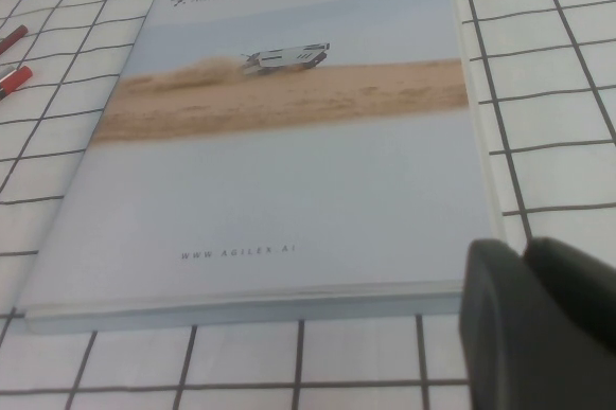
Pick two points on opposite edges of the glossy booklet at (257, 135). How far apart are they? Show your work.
Physical span ≈ 21.9 cm
Opposite edges: (89, 143), (472, 125)
Span in pixels = sqrt((472 - 89)^2 + (143 - 125)^2) = 383 px
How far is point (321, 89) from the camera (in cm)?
36.6
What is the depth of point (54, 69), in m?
0.49
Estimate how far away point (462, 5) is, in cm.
40.9
